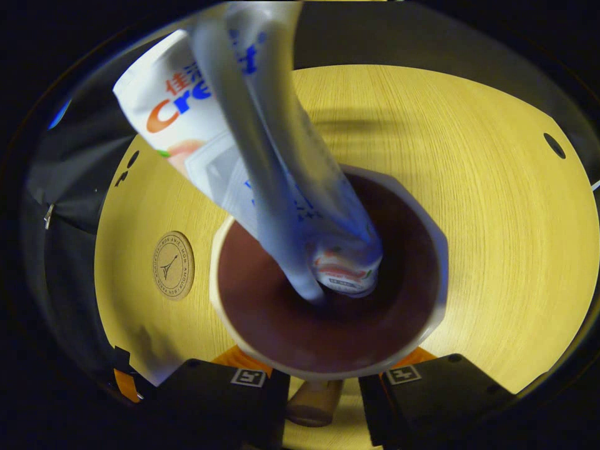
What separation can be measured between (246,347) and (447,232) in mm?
155

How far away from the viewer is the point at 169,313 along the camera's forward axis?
0.647 ft

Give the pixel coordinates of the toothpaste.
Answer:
(267, 162)

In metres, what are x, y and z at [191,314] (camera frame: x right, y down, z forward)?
(-0.127, 0.113, 0.185)

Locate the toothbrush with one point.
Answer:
(242, 125)

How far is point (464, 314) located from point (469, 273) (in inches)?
1.52

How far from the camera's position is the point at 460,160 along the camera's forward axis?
129 mm

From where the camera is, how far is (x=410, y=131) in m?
0.15

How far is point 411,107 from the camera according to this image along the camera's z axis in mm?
156

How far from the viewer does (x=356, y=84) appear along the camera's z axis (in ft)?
0.61

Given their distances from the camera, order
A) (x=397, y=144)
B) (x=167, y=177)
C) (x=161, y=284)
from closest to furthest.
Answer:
1. (x=397, y=144)
2. (x=161, y=284)
3. (x=167, y=177)

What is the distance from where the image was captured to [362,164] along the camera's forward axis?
161mm

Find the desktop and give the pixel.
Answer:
(510, 218)

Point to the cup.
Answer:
(329, 337)

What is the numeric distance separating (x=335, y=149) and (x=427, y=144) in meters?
0.09

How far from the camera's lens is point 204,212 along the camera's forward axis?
20.7cm

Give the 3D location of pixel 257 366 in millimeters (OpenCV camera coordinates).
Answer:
(-20, 68, 64)

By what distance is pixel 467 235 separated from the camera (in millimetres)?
117

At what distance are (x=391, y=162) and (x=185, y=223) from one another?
0.760 ft

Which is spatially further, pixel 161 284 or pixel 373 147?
pixel 161 284

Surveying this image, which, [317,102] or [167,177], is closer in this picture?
[317,102]
